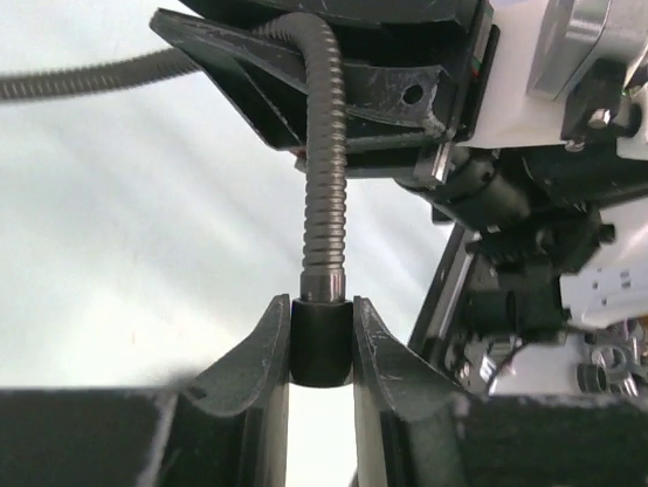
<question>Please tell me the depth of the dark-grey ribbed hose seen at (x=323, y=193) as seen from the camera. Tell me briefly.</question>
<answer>Close to 13.4cm.</answer>
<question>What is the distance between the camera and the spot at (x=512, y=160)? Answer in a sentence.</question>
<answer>The depth is 22.9cm.</answer>
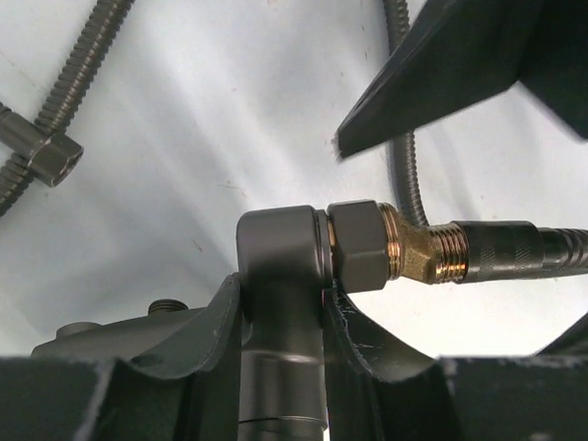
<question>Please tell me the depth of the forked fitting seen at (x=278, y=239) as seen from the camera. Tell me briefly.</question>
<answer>Close to 12.1cm.</answer>
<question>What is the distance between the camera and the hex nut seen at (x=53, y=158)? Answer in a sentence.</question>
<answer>The depth is 17.1cm.</answer>
